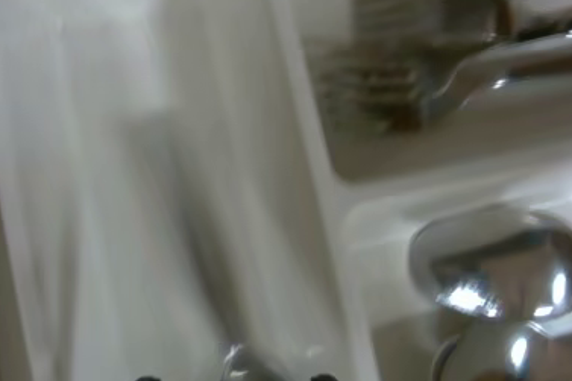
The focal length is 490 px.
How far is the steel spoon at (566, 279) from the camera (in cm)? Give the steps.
Real size ~ 3.4 cm
Endpoints: (566, 225), (566, 313)
Size in pixels = 313 - 225 = 88 px
Depth = focal length * real size / size in pixels = 490 * 3.4 / 88 = 18.9 cm
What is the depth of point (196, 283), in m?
0.179
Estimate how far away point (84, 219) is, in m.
0.176
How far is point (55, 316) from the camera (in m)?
0.171
